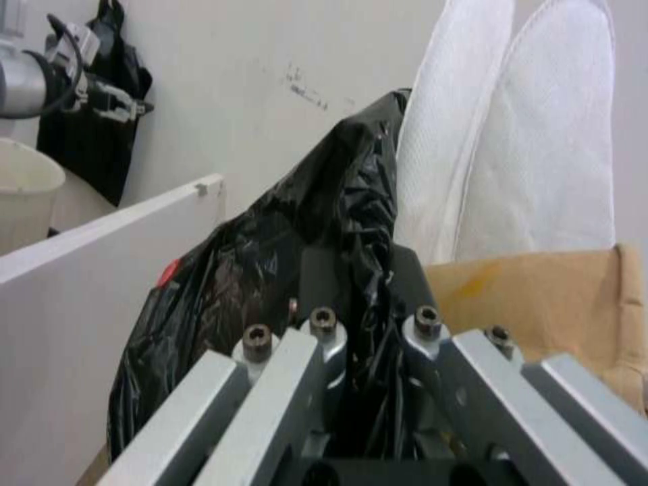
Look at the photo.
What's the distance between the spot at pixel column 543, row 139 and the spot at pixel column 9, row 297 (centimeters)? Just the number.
44.8
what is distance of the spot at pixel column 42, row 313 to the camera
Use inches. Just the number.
14.2
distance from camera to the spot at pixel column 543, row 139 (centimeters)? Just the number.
17.2
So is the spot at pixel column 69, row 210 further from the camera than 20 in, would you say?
Yes.
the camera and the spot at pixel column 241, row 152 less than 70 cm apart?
No.
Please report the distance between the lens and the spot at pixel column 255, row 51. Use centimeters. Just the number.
87.1
